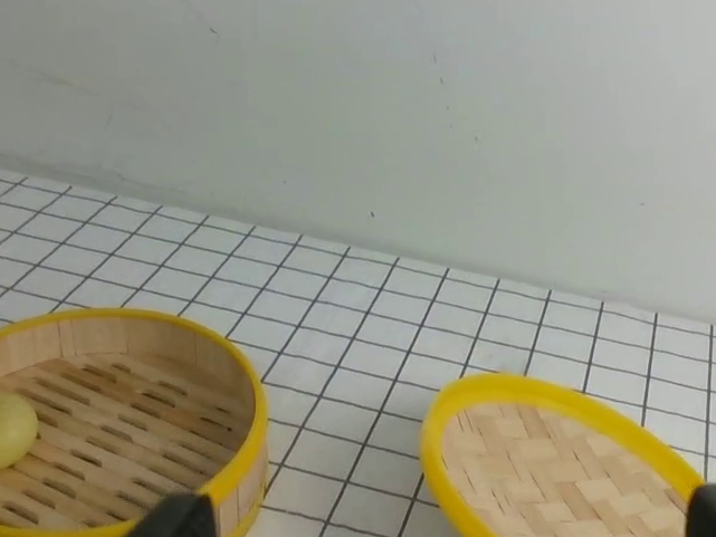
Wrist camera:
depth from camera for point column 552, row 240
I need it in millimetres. Approximately 890 mm
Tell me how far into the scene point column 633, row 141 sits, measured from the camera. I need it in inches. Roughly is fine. Approximately 32 in
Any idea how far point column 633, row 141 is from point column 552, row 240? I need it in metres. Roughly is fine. Approximately 0.12 m
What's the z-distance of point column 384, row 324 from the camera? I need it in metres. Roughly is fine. Approximately 0.86 m
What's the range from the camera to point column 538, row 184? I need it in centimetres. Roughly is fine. Approximately 87 cm
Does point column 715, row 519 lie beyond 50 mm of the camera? Yes
